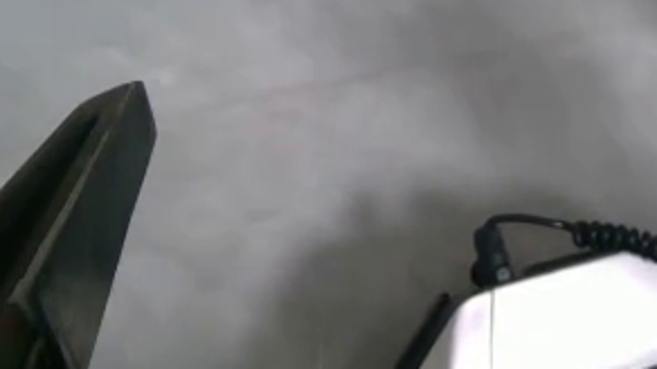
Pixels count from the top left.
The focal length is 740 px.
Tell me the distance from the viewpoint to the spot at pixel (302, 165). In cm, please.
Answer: 84.0 cm.
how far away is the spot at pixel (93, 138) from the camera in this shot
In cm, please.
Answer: 19.6 cm.
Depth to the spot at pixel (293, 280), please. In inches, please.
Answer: 32.2 in.
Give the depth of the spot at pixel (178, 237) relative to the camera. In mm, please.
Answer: 822 mm.
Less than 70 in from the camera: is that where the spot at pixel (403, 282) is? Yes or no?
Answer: Yes.
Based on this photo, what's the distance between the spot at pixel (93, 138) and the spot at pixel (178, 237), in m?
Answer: 0.638 m.
